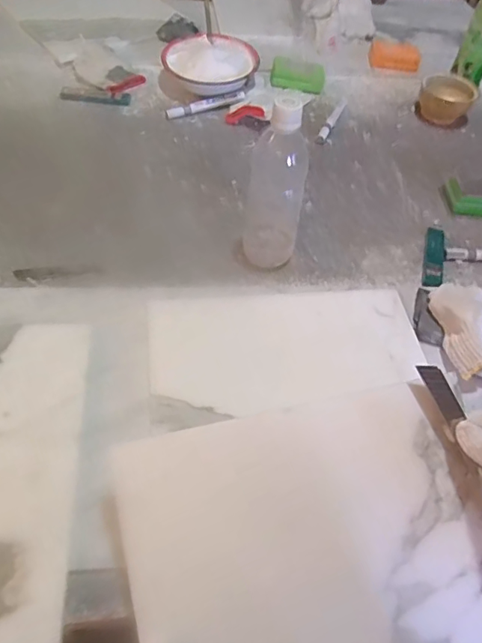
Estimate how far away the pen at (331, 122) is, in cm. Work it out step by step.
Edges: (343, 100), (318, 143)
Physical size across the view ≈ 8.7 cm
Size in pixels = sqrt((343 - 318)^2 + (143 - 100)^2) = 50 px
Focal length ≈ 500 px
Distance from the camera = focal length * physical size / size in pixels = 500 * 8.7 / 50 = 87.0 cm
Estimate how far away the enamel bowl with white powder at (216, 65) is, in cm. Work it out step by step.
Edges: (165, 71), (256, 51)
Physical size across the view ≈ 16.5 cm
Size in pixels = sqrt((256 - 165)^2 + (71 - 51)^2) = 93 px
Distance from the camera = focal length * physical size / size in pixels = 500 * 16.5 / 93 = 88.7 cm
